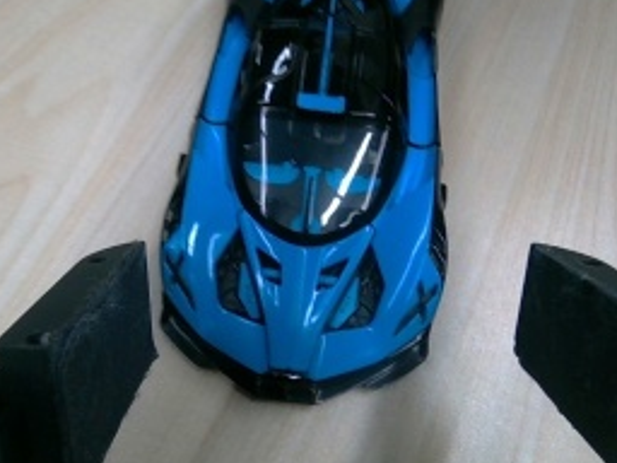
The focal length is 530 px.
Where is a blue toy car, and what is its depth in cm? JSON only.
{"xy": [304, 230], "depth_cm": 12.2}
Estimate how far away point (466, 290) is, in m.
0.142
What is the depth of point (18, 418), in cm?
6.2
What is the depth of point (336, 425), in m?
0.126
